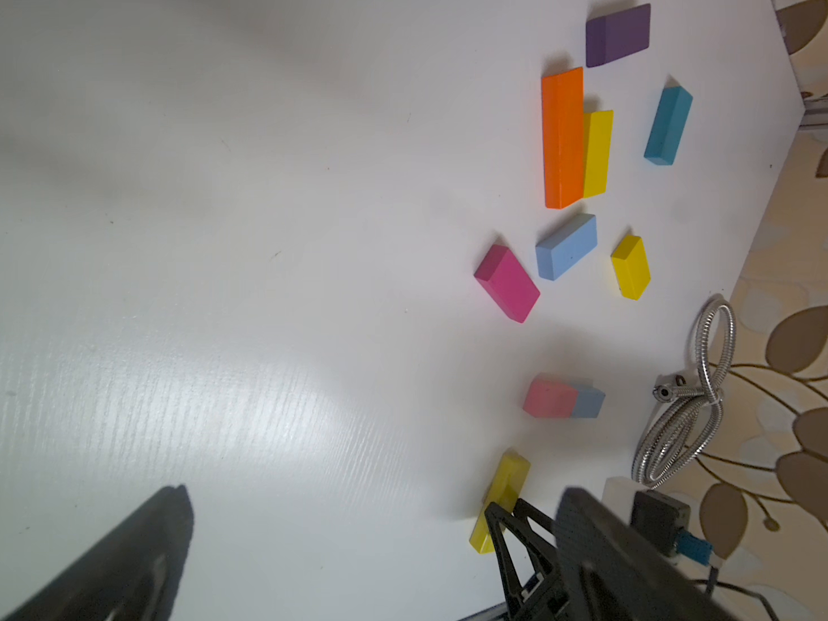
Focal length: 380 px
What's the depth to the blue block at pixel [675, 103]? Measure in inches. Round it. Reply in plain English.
The camera is 13 inches from the blue block at pixel [675, 103].
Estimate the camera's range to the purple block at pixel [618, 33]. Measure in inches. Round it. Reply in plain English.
Maybe 11 inches.
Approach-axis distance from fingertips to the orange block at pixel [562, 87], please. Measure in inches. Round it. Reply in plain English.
It's 9 inches.
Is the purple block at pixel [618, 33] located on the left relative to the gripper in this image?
no
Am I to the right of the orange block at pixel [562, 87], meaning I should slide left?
no
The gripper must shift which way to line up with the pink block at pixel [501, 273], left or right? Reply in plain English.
I'd say right.
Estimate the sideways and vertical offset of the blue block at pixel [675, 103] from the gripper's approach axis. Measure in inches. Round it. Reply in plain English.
The in-plane displacement from the gripper axis to the blue block at pixel [675, 103] amounts to 11 inches to the right and 3 inches up.
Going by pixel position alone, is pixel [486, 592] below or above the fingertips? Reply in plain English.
Pixel [486, 592] appears below the fingertips in the image.
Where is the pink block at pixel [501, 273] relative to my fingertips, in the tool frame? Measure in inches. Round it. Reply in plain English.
In the end effector's own frame, reaching the pink block at pixel [501, 273] takes a move of 4 inches to the right, 1 inch down and 7 inches forward.
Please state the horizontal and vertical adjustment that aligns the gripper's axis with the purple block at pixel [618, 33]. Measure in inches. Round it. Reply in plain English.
In the gripper's own frame, pointing the fingers straight at the purple block at pixel [618, 33] calls for a shift of 7 inches to the right and 5 inches up.
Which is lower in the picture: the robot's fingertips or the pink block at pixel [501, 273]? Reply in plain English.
The robot's fingertips are lower in the picture.
